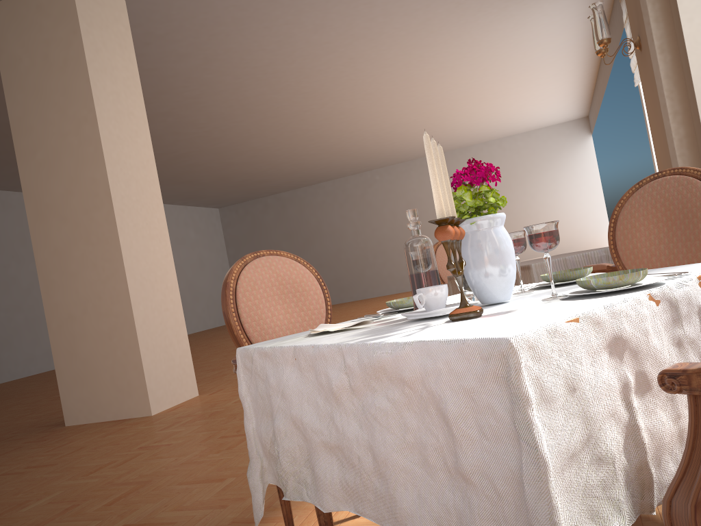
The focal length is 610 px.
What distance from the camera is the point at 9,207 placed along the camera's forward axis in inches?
516

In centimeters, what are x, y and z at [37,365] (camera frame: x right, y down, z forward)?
(-673, 204, 1304)

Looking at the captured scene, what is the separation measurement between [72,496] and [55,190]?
9.67 ft

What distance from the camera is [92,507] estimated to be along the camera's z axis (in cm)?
269

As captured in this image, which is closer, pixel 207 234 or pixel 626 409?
pixel 626 409

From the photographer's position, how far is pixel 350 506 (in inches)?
42.8

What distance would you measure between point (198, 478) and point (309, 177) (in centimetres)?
1615

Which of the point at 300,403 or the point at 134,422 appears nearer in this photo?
the point at 300,403

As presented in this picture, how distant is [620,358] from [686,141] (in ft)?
11.1

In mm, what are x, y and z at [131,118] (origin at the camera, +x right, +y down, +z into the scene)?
(-1896, -1309, 5246)

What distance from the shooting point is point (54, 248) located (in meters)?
5.05

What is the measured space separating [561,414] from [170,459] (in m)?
2.90

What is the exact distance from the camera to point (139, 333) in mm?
4855

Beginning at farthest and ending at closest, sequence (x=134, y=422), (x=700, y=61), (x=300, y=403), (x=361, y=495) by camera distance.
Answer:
1. (x=134, y=422)
2. (x=700, y=61)
3. (x=300, y=403)
4. (x=361, y=495)

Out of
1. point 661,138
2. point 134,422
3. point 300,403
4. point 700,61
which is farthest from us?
point 134,422

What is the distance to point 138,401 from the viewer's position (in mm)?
4850

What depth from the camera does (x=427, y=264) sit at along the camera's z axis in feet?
4.16

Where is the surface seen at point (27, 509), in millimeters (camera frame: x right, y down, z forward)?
(-1512, 1119, 2837)

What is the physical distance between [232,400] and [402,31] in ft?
19.3

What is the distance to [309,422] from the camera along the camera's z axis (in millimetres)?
1136

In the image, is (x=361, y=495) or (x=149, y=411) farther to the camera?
(x=149, y=411)

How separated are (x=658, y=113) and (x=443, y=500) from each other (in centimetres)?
375

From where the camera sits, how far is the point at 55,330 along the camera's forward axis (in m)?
5.09
